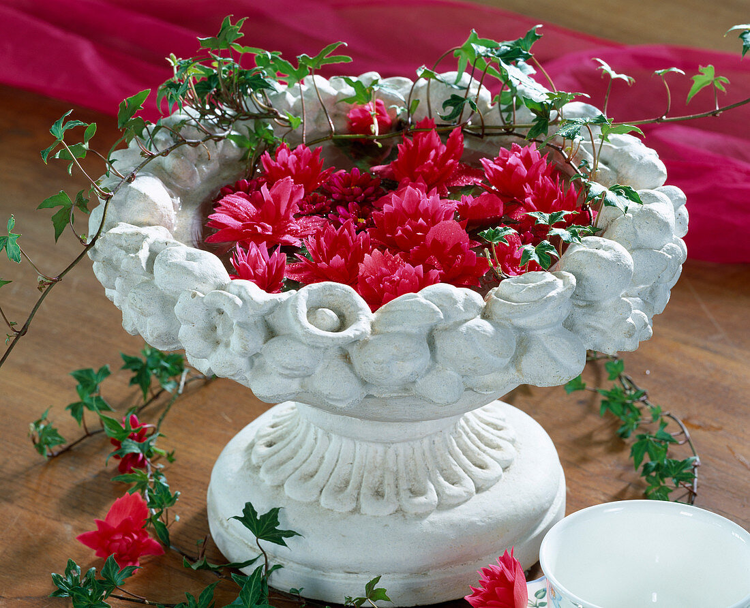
Quick one: is the fallen red flower on table seen at (x=123, y=532) under 30 millimetres wide? Yes or no? -> no
How far from the camera would you say the fallen red flower on table seen at (x=123, y=532) is, in mm? Leave out the unit. -> 776
